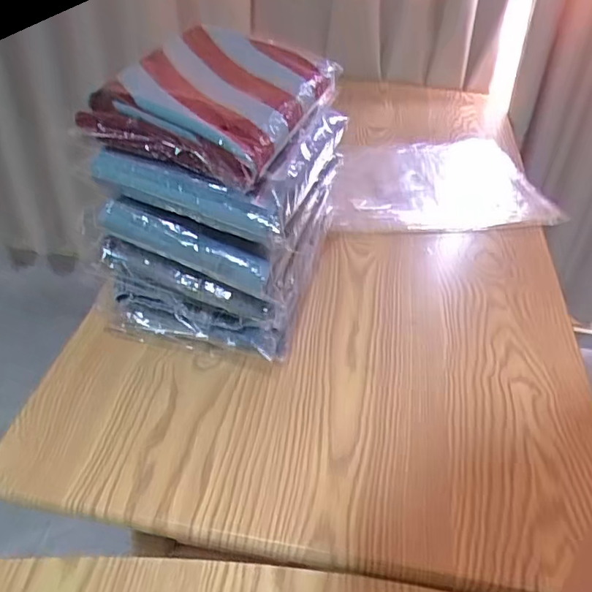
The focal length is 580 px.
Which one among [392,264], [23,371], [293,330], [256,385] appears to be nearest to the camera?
[256,385]

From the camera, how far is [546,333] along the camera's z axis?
71.6cm

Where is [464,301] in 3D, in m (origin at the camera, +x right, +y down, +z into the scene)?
(0.222, 0.007, 0.759)

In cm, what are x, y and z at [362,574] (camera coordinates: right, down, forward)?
(5.5, 23.3, 48.2)

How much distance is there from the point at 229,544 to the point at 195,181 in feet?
1.034

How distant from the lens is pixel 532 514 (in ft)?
1.719

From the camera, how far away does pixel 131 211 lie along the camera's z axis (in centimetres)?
53.7

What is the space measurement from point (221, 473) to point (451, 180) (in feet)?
2.386

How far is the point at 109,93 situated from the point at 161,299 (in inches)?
8.39

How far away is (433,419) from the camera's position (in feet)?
1.994

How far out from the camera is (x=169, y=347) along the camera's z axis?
655mm

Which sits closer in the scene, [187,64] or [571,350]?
[187,64]

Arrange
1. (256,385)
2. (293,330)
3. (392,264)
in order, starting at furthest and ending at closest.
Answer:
1. (392,264)
2. (293,330)
3. (256,385)

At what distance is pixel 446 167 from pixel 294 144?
1.851 ft

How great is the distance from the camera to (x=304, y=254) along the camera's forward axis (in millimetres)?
696

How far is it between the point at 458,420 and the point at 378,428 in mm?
88

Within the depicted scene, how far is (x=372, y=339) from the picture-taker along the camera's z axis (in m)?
0.688

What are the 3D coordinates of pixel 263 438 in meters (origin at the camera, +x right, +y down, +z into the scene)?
(-0.032, 0.141, 0.569)

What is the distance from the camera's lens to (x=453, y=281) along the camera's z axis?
0.790m

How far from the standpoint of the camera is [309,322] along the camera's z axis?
0.696 m

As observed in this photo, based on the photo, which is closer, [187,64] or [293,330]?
[187,64]

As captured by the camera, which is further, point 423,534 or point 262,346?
point 262,346

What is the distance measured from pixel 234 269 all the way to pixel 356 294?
0.774 ft
